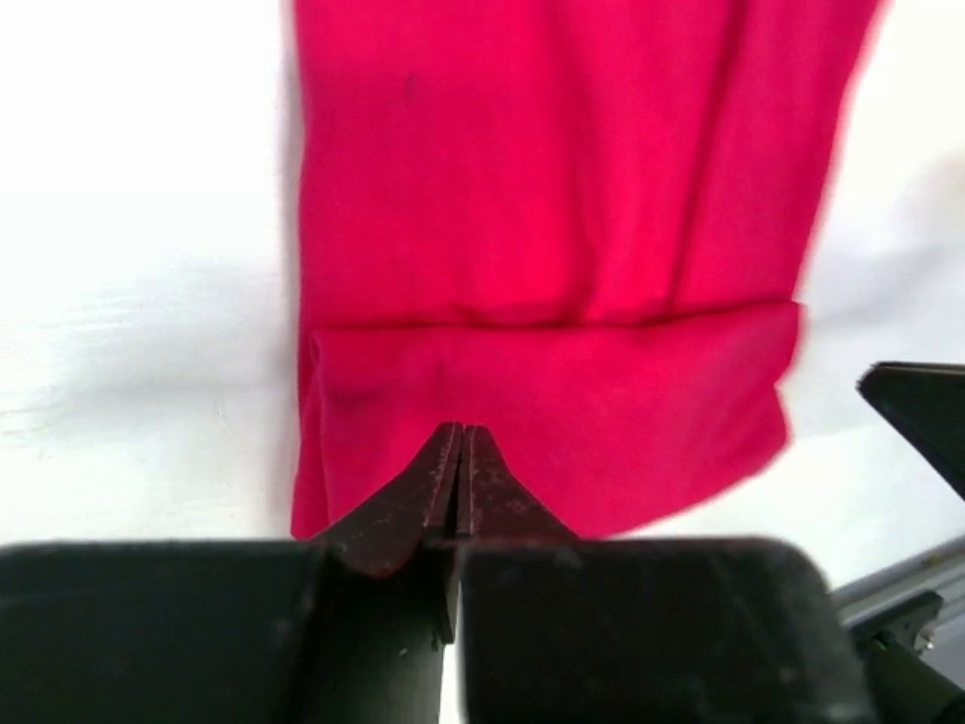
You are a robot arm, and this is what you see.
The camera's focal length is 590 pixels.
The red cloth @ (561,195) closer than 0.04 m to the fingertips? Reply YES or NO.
NO
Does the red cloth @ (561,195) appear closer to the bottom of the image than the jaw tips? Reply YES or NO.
NO
